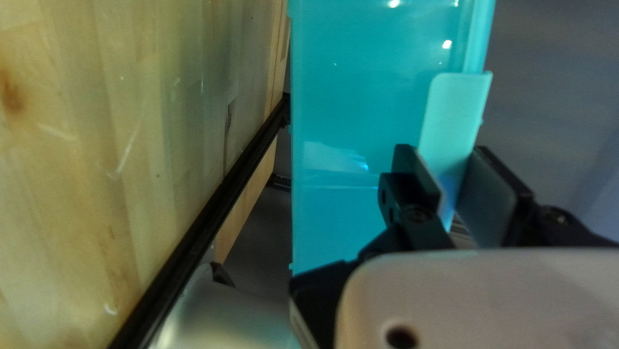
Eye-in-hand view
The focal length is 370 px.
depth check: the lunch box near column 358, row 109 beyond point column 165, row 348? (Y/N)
N
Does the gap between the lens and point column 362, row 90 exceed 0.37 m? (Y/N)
N
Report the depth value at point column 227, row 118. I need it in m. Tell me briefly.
0.383 m from the camera.
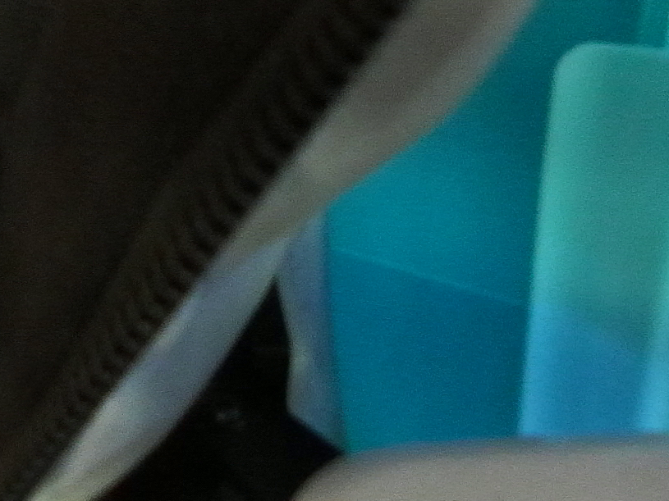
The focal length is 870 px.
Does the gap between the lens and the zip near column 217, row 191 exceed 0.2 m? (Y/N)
N
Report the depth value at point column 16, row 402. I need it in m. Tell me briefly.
0.088 m from the camera.
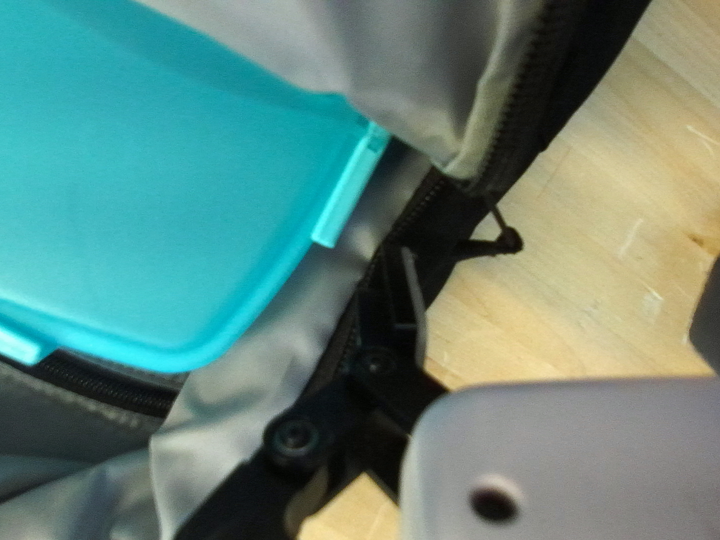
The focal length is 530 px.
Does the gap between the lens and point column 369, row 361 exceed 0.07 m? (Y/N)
Y
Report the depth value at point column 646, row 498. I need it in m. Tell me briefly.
0.064 m from the camera.
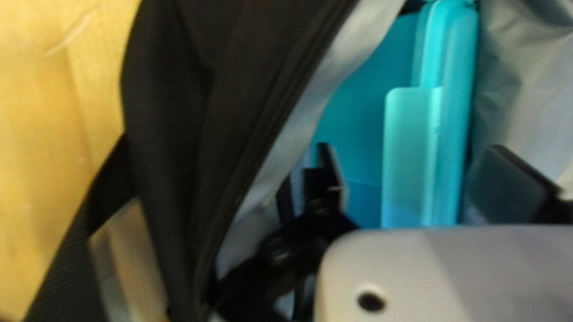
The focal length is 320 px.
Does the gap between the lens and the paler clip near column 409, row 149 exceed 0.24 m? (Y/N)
N
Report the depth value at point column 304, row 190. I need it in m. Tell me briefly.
0.125 m from the camera.
